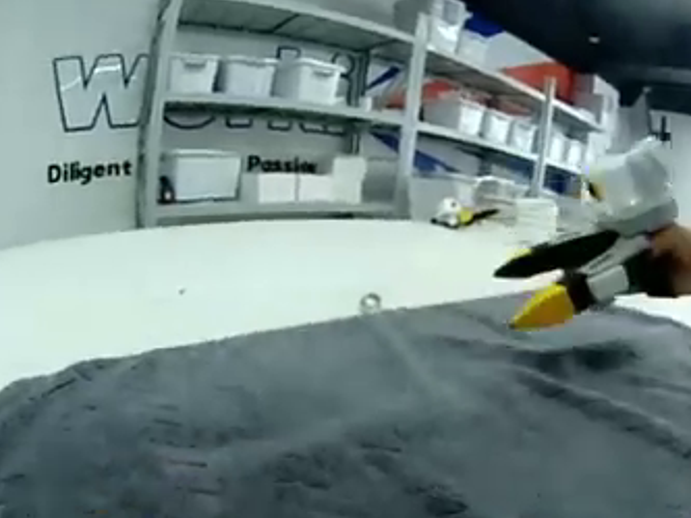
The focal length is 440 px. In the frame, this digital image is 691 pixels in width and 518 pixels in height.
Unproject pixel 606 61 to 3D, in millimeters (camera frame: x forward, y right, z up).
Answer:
(4192, 2900, 2536)

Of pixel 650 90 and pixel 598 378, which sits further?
pixel 650 90

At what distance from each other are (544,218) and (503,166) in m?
3.312

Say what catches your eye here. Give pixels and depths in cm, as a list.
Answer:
- dark grey towel (366,475): 18.3 cm

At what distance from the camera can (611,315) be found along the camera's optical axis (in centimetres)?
47.7

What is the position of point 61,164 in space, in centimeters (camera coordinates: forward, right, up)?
(214.2, -165.9, 62.8)

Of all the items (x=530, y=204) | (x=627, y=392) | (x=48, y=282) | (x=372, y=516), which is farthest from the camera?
(x=530, y=204)

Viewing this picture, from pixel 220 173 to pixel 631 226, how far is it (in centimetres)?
230.9

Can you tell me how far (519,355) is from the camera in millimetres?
335

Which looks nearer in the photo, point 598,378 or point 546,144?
point 598,378

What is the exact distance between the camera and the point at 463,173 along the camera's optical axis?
3.977 meters

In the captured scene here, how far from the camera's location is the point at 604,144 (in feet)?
15.178

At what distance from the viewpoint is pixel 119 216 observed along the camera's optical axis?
2.411 meters

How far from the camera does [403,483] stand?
0.177 meters

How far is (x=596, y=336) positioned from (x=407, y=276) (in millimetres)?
278

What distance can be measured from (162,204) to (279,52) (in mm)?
1305

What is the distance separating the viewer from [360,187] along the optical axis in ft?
9.349

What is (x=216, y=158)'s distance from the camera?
2329 mm
